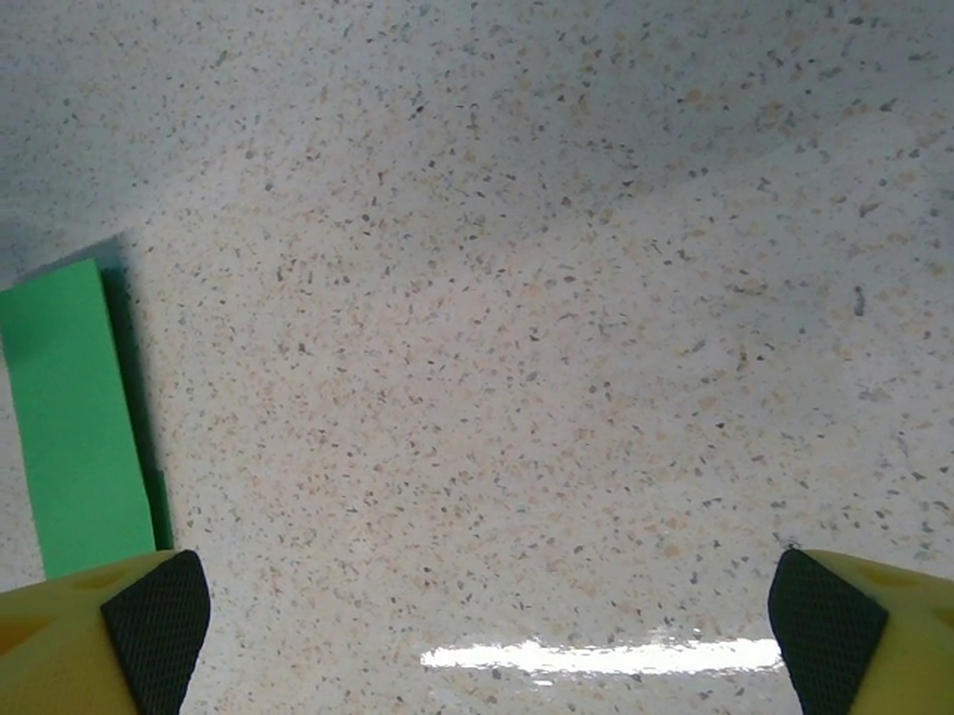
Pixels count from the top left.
The estimated depth of the green sheet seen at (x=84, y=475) from the camera is 12 inches.
Relative to my fingers, the green sheet is on my left.
